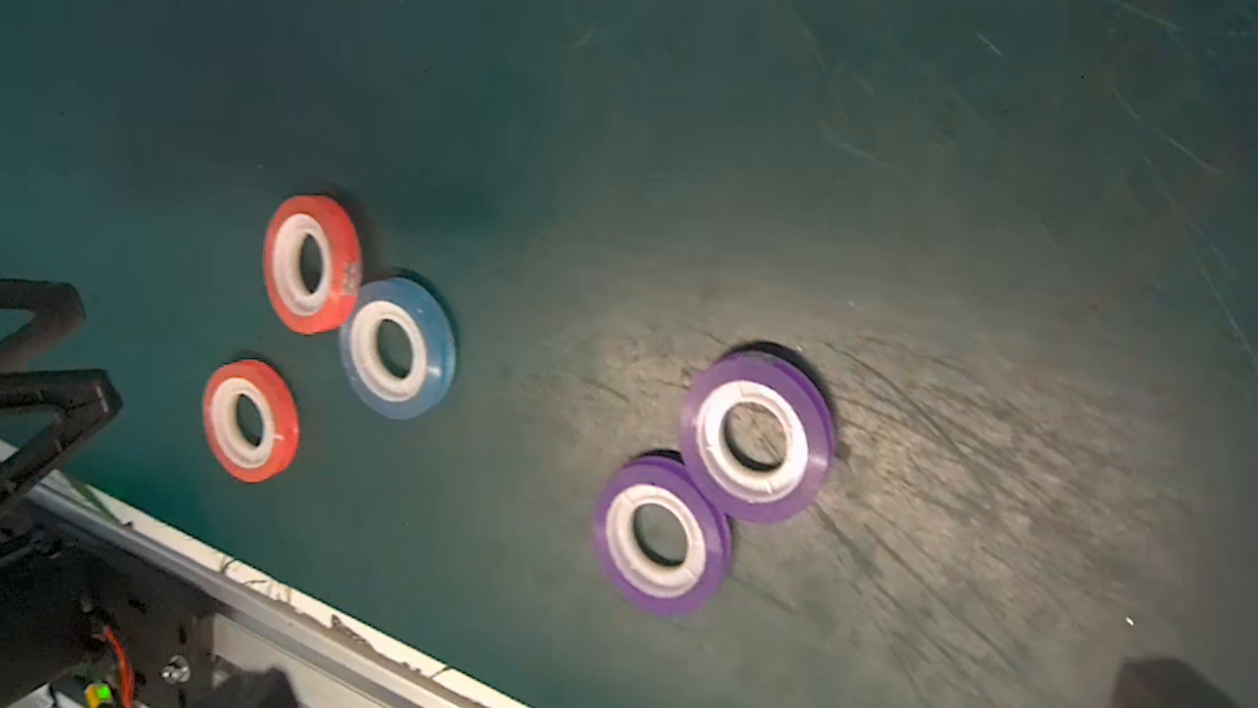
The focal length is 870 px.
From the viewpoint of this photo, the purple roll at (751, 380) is 290 millimeters away.
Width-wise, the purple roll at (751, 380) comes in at 53 millimeters.
